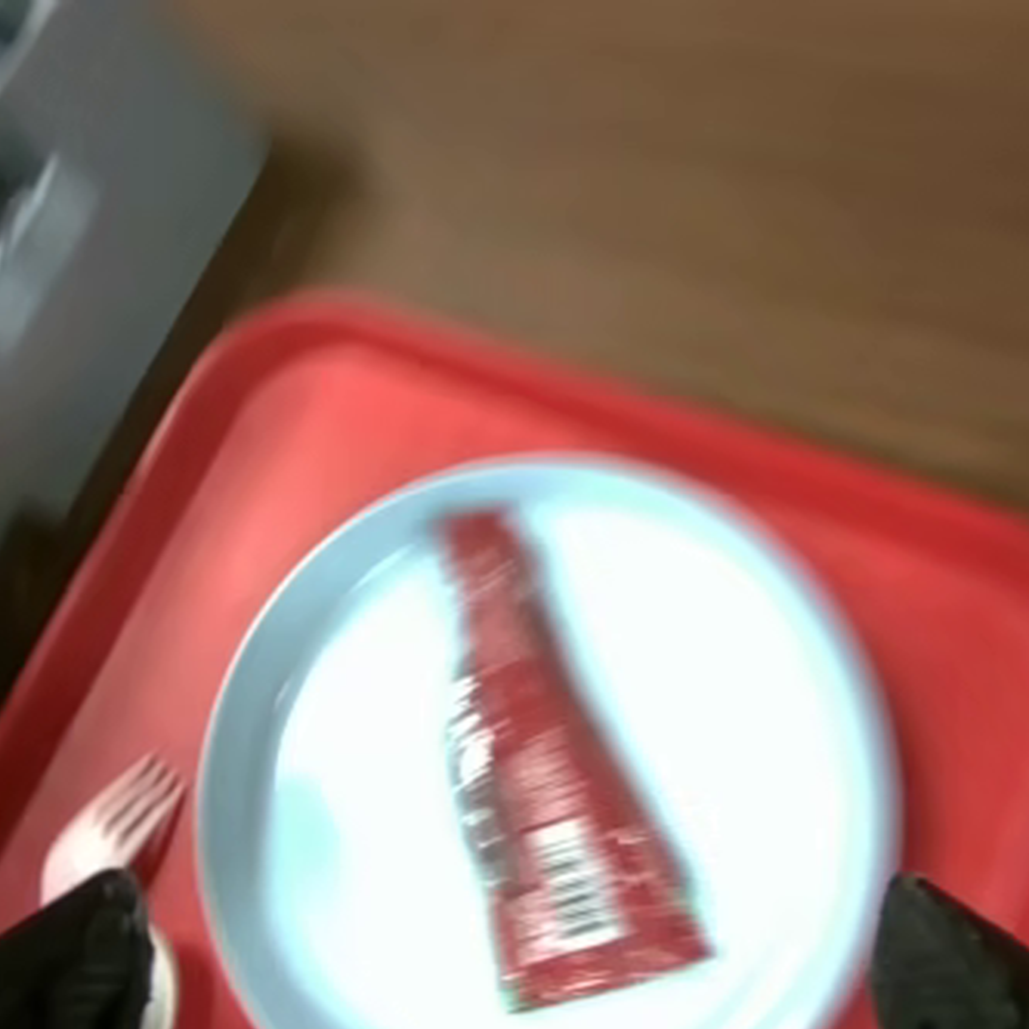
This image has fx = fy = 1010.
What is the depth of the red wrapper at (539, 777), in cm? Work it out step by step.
Physical size ≈ 13.3 cm
Endpoints: (451, 521), (613, 988)
Size in pixels = √((613 - 451)² + (988 - 521)²) = 494 px
Depth = focal length × physical size / size in pixels = 1010 × 13.3 / 494 = 27.2 cm
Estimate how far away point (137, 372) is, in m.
0.355
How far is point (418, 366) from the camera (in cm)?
32.8
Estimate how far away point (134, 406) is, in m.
0.355
